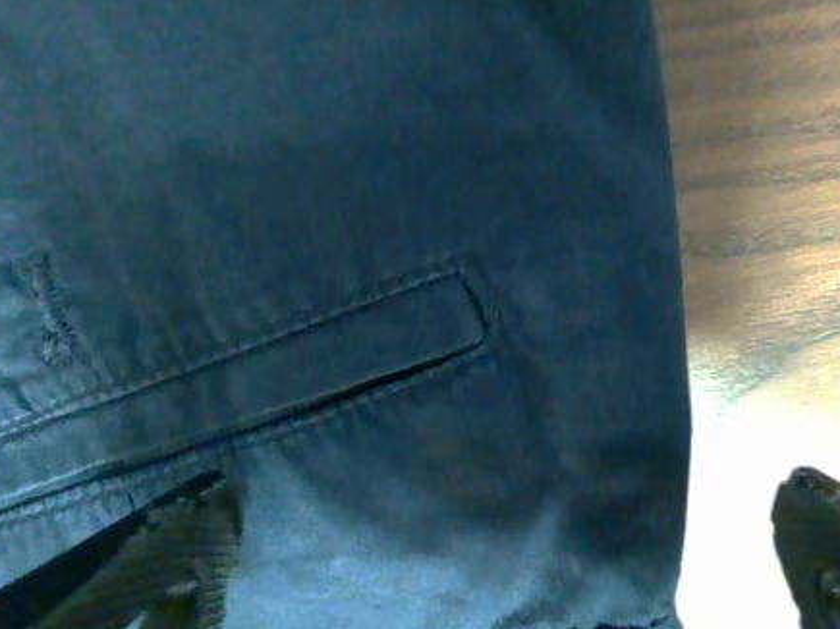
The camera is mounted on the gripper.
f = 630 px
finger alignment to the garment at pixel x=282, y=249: left: 42 mm, up: 26 mm
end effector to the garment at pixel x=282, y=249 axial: 37 mm
